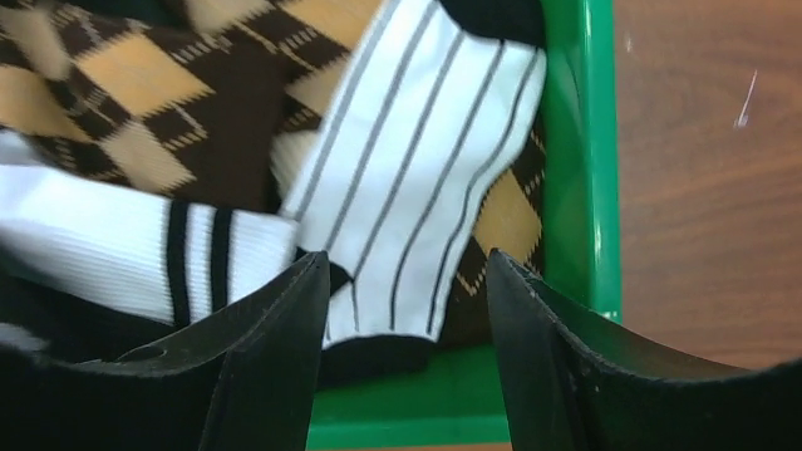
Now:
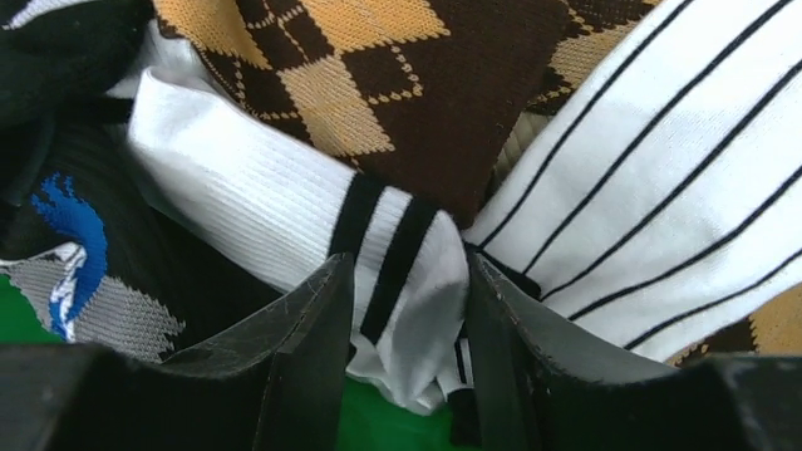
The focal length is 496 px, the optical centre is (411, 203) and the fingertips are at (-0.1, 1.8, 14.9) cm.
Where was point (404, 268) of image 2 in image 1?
[223, 265]
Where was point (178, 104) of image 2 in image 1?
[15, 180]
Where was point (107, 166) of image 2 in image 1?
out of view
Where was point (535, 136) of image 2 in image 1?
[303, 152]
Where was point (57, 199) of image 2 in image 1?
out of view
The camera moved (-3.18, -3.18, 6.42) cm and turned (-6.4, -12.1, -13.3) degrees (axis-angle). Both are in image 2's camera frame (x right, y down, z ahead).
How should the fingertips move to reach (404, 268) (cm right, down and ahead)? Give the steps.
Same point in image 1: (223, 265)
Lens distortion: small
With the camera's turn undone = (223, 265) rotated by (6.4, 12.1, 13.3) degrees = (333, 177)
Disparity in y = 177 - 268 = -91 px
Pixels from centre = 177 - 203 = -26 px
Depth = (focal length × move down - pixels from centre × move ahead) / disparity = (496 × (-3.18) - (-26) × 6.42) / (-91) = (-1577.28 - (-166.92)) / (-91) = -1410.36 / (-91) = 15.5 cm
Right of the camera = (x - centre x) × depth / focal length = (404 - 411) × 15.5 / 496 = -0.2 cm
Down from the camera = (y - centre y) × depth / focal length = (268 - 203) × 15.5 / 496 = 2.0 cm
From the fingertips = (right, down, depth) - fingertips = (-0.2, 2.0, 15.5) - (-0.1, 1.8, 14.9) = (-0.1, 0.2, 0.6) cm
Between the fingers? yes
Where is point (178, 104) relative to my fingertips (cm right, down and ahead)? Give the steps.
Same point in image 1: (15, 180)
Lens distortion: small
With the camera's turn undone = (15, 180) rotated by (6.4, 12.1, 13.3) degrees = (177, 61)
Disparity in y = 61 - 104 = -43 px
Pixels from centre = 61 - 203 = -142 px
Depth = (focal length × move down - pixels from centre × move ahead) / disparity = (496 × (-3.18) - (-142) × 6.42) / (-43) = (-1577.28 - (-911.64)) / (-43) = -665.64 / (-43) = 15.5 cm
Right of the camera = (x - centre x) × depth / focal length = (178 - 411) × 15.5 / 496 = -7.3 cm
Down from the camera = (y - centre y) × depth / focal length = (104 - 203) × 15.5 / 496 = -3.1 cm
From the fingertips = (right, down, depth) - fingertips = (-7.3, -3.1, 15.5) - (-0.1, 1.8, 14.9) = (-7.2, -4.9, 0.6) cm
Between the fingers? no
